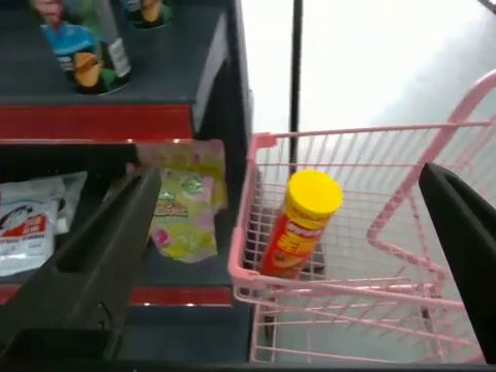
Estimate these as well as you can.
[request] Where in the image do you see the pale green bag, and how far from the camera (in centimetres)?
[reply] 181,202, 60.8 cm
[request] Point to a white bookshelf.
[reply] No white bookshelf in this image.
